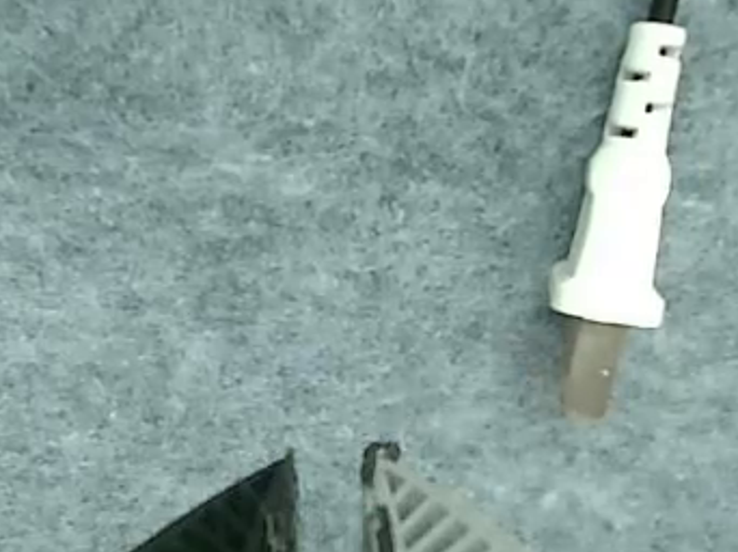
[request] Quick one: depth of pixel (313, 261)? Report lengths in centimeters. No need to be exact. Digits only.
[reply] 15
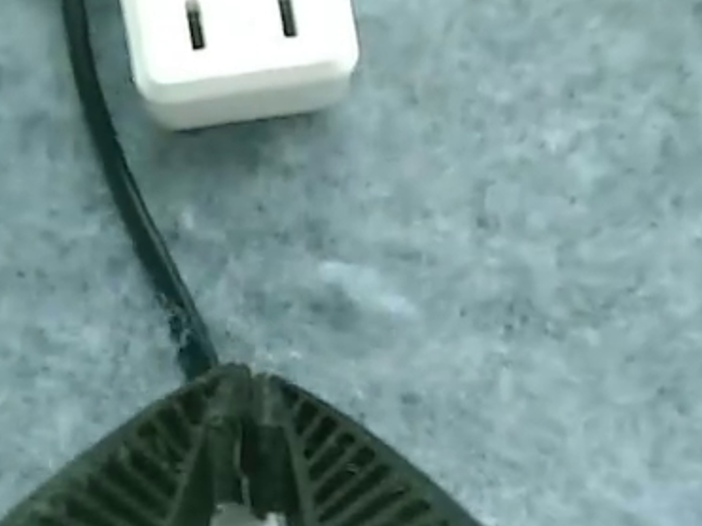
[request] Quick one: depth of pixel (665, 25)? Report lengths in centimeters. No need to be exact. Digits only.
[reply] 13
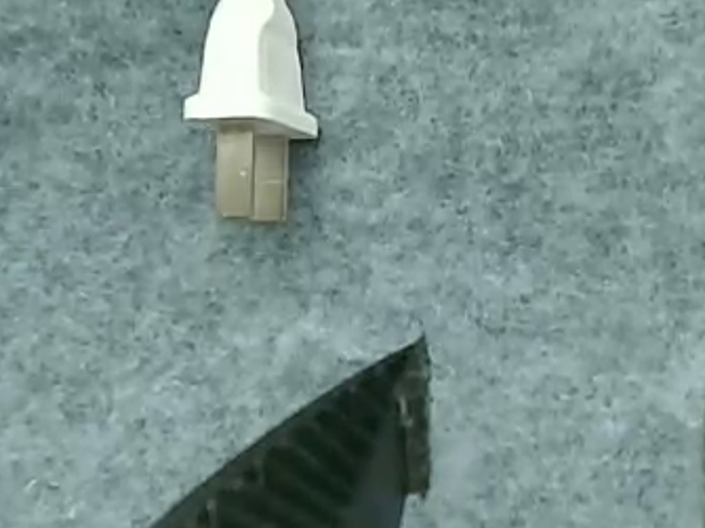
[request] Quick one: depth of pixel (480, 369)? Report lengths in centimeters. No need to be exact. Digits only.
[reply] 17
